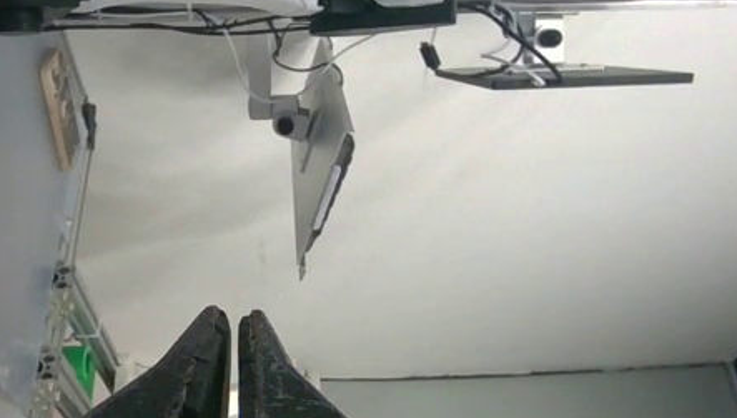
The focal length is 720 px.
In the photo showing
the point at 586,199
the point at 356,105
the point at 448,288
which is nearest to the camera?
the point at 356,105

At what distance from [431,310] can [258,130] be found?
0.949 metres

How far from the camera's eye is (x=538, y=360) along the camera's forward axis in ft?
8.263

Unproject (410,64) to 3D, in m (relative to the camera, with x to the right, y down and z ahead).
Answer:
(0.063, -0.236, 1.205)

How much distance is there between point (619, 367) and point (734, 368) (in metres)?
0.411

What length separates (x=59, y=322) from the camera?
0.835 metres

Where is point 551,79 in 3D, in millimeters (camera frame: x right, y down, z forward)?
(202, -146, 854)

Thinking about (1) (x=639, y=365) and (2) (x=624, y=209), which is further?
(1) (x=639, y=365)

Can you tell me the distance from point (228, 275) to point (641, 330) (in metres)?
1.387

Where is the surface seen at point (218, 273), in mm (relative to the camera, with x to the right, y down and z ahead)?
(-362, 156, 1693)

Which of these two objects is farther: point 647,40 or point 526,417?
point 526,417

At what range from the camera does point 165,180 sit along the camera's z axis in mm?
1347

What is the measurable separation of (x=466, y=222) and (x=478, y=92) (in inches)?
17.06

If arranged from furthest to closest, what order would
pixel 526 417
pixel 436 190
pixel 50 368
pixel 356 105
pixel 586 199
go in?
pixel 526 417 > pixel 586 199 > pixel 436 190 > pixel 356 105 > pixel 50 368

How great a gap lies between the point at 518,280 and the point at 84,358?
1287mm

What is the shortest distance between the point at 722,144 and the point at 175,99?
3.565 ft

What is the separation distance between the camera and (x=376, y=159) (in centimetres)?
141.3

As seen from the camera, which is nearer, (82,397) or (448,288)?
(82,397)

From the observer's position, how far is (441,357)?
7.751 feet

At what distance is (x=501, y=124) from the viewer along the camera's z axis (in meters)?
1.383

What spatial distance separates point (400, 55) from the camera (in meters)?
1.184

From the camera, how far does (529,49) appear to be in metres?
0.788

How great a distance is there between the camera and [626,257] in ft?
6.309
